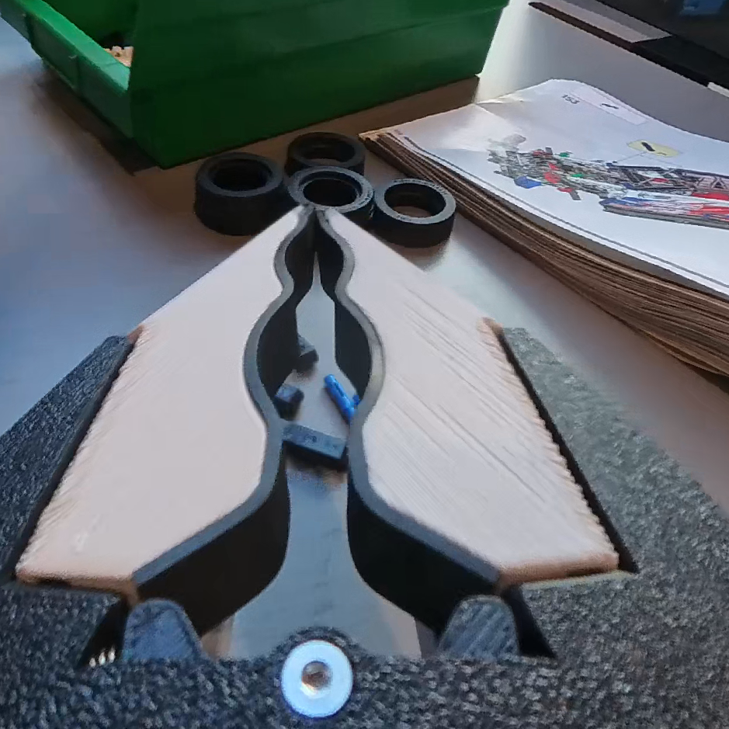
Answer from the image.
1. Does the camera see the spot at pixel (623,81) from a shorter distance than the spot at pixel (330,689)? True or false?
False.
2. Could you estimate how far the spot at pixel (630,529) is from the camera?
7 cm.
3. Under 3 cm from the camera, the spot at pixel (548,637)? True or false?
False.
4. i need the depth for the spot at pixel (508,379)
9 cm.
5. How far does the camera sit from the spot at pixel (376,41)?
35 cm.
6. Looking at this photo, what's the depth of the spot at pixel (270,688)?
5 cm.
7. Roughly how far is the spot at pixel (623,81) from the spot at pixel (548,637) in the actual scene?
51 cm.
